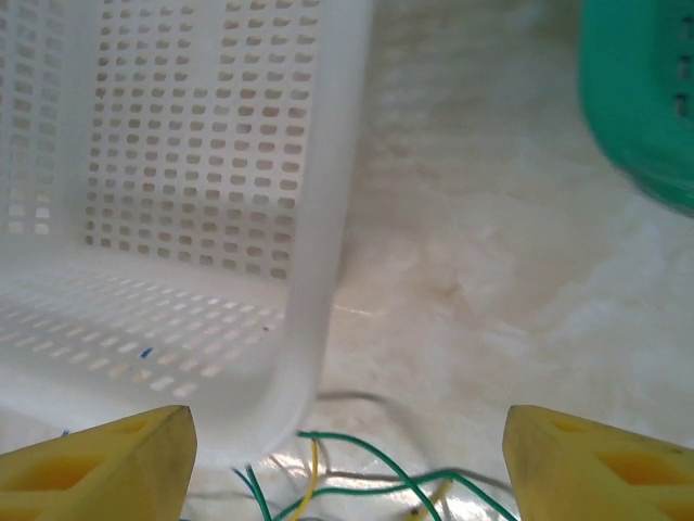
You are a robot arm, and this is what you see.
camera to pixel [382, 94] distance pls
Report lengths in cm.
Around 21.4 cm.
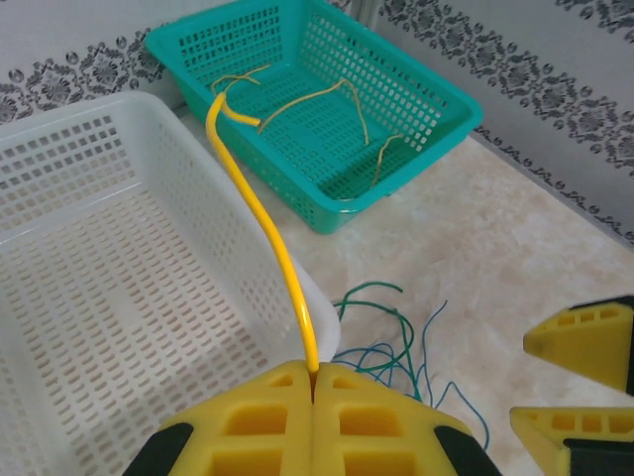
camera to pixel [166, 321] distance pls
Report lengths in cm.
Around 37.9 cm.
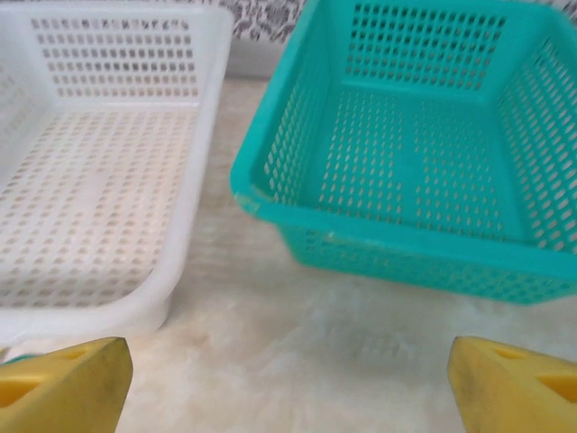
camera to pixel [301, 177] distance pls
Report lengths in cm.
Around 32.2 cm.
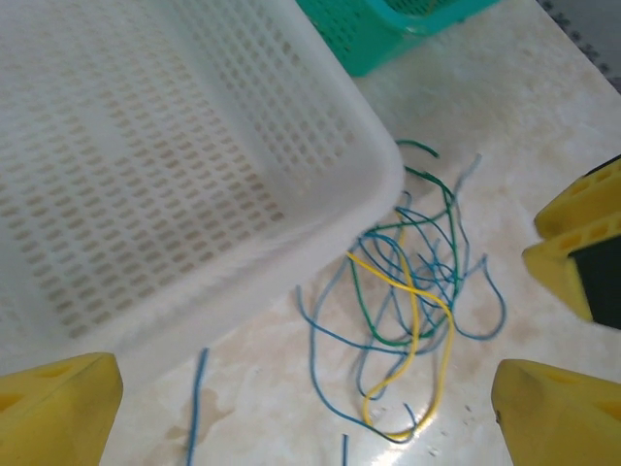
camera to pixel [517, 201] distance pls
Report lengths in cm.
Around 37.5 cm.
